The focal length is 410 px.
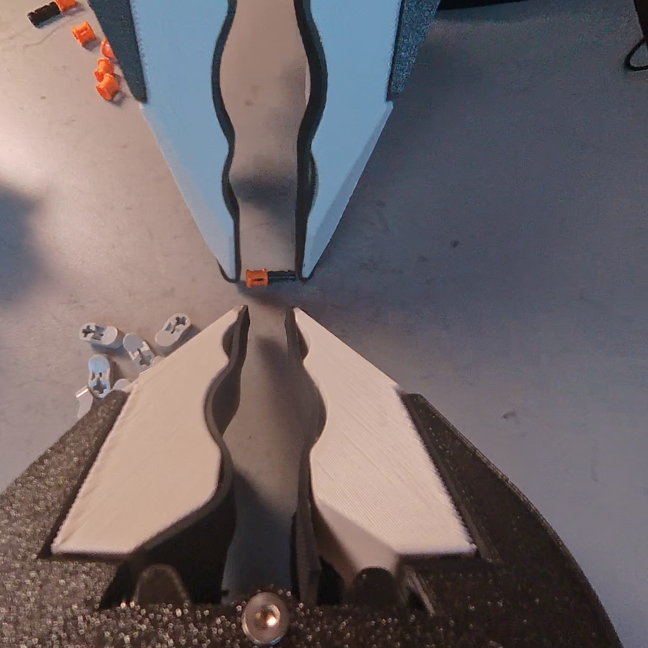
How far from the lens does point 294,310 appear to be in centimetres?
13.9

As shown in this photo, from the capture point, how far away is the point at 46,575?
0.052 meters

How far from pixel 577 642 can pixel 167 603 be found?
54 mm

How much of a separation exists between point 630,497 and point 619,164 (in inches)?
5.60

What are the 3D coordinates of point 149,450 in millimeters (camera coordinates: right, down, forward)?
(-35, 25, 75)

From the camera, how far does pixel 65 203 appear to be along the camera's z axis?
168 millimetres

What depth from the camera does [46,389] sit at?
0.460 ft

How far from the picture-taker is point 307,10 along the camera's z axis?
113 millimetres

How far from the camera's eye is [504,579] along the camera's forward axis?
0.201 ft

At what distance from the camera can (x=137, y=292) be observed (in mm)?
158

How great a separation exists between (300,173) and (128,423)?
0.099 m

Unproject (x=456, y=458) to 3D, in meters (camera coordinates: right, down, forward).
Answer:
(0.025, 0.027, 0.082)

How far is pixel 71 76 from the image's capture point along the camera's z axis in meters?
0.191

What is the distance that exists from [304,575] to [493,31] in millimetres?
262

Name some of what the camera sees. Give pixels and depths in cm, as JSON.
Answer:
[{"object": "bench", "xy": [526, 344], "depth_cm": 17.2}]
